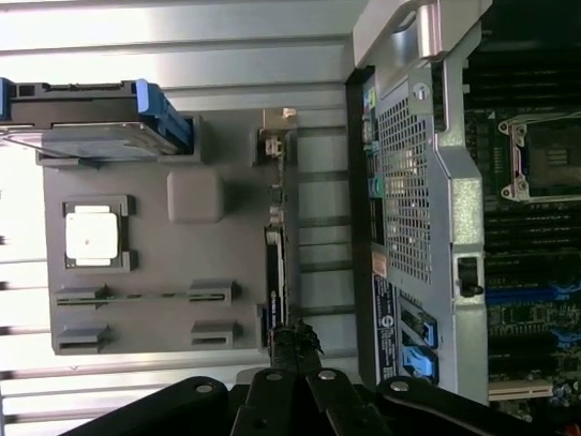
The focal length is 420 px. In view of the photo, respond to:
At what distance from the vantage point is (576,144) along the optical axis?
36.6 cm

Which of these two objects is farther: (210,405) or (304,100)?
(304,100)

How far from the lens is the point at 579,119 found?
1.197ft

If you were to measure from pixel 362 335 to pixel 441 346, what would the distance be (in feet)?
0.465

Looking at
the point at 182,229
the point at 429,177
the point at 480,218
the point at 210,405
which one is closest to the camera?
the point at 210,405

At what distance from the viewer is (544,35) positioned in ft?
1.099

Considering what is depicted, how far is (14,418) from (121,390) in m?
0.100

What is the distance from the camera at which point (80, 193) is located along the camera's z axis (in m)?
0.351

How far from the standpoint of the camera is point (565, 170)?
0.366 m

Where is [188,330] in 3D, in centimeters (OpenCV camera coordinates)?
(-8.9, 9.8, 36.4)

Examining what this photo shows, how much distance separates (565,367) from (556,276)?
81 millimetres

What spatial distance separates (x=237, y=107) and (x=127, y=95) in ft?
0.540

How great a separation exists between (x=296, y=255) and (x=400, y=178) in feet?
0.423

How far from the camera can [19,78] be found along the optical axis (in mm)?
355

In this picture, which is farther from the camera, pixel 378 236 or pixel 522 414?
pixel 522 414

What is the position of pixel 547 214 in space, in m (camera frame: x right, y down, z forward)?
(0.220, -0.003, 0.367)

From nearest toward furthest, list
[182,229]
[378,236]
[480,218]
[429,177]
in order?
1. [480,218]
2. [429,177]
3. [378,236]
4. [182,229]

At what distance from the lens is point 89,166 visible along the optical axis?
34.4cm

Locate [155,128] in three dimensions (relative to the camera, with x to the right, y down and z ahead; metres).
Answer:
(-0.075, -0.050, 0.230)

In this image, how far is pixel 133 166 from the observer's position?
35.3 cm

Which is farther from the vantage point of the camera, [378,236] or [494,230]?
[494,230]

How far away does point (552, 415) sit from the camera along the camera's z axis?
370 millimetres

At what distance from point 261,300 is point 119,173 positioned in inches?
6.44
